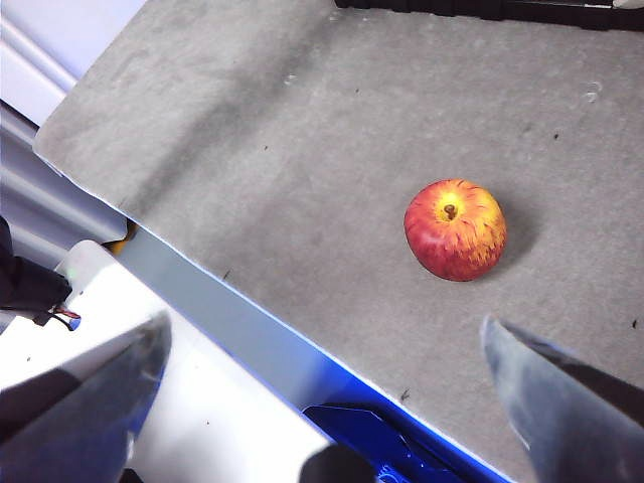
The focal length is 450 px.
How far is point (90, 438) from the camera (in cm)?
9.3
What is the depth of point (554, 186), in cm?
36.2
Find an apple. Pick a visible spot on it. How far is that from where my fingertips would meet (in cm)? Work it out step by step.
Where the fingertips would meet: at (329, 327), depth ≈ 13.4 cm
Apple: at (455, 227), depth ≈ 31.0 cm
Forward = object depth - fingertip depth = 31.0 - 13.4 = 17.6 cm
Right of the fingertips ≈ 8.6 cm
Down from the fingertips ≈ -3.4 cm
Straight-line distance = √(forward² + right² + down²) = √(17.6² + 8.6² + (-3.4)²) = 19.9 cm
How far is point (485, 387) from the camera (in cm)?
31.8
